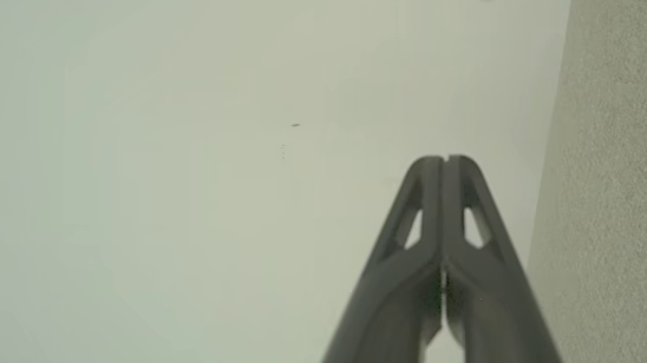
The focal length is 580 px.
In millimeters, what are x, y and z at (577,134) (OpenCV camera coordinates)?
(163, -28, 351)

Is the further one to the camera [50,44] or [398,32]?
[50,44]

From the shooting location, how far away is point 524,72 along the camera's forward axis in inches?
23.30

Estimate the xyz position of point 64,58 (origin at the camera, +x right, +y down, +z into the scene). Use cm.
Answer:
(-25.9, -12.8, 65.0)

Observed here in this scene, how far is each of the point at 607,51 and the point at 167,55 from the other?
470 mm

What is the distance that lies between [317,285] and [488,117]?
0.993 ft

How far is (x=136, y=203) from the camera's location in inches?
28.25

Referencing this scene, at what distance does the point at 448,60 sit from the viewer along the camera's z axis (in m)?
0.596

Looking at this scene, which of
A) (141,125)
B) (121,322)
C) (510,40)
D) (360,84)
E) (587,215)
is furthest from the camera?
(121,322)

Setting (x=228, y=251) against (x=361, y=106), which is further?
(x=228, y=251)

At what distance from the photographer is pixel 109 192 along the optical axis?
0.716m

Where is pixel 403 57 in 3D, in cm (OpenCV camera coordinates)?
(8.2, -13.1, 60.1)

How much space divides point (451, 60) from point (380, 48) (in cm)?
7.6

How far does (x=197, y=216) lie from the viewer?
0.723 m

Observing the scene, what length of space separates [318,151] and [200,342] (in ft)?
1.011

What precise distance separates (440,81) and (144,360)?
1.774 feet

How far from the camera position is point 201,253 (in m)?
0.746

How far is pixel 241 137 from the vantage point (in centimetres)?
68.3

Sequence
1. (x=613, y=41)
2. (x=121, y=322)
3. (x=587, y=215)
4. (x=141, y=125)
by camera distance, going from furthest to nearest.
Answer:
(x=121, y=322) → (x=141, y=125) → (x=587, y=215) → (x=613, y=41)

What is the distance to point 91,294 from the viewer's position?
0.800 meters

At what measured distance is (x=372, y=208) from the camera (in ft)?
2.373

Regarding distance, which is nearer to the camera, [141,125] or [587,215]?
[587,215]

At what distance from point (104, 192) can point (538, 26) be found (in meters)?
0.510
